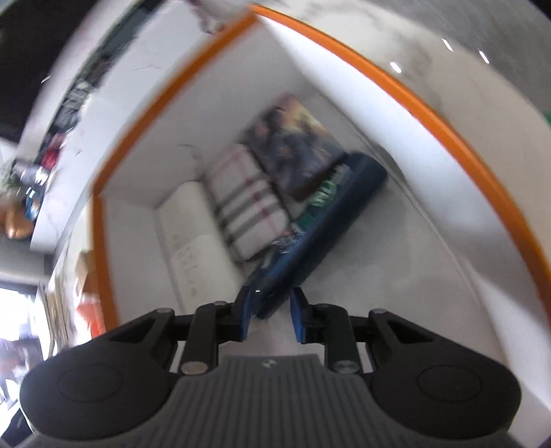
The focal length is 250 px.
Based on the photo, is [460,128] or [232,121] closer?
[460,128]

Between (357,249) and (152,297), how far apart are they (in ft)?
0.564

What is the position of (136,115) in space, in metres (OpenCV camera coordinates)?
(-0.876, -0.740, 1.370)

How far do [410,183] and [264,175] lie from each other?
11.8 cm

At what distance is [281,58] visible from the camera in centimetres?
17.9

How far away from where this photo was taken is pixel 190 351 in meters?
0.062

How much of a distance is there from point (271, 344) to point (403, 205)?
0.491 feet

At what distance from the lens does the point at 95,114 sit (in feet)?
4.065

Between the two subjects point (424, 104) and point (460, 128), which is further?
point (460, 128)

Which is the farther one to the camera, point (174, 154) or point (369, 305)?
point (174, 154)

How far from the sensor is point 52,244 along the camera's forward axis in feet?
6.139

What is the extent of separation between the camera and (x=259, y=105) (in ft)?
0.696

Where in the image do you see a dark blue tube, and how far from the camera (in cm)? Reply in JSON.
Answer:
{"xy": [320, 220], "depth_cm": 16.9}

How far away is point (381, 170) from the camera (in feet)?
0.518

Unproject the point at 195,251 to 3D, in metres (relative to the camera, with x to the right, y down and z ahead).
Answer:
(-0.070, 0.019, 0.225)

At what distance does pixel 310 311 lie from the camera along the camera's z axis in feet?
0.308

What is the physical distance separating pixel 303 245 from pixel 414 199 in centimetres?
8.7

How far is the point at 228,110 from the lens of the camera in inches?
8.02
